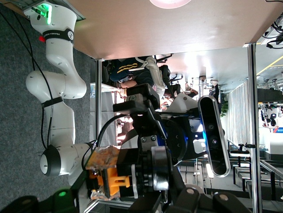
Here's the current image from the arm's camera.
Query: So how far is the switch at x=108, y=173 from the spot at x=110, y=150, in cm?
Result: 2.4 centimeters.
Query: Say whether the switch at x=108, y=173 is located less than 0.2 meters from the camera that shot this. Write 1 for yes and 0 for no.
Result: 1
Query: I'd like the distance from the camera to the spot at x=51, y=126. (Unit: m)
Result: 0.619 meters.
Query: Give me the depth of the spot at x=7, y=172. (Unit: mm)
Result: 790 millimeters.
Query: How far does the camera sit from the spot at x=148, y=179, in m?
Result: 0.130 meters.
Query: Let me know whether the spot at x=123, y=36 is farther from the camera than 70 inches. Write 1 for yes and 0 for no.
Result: 0
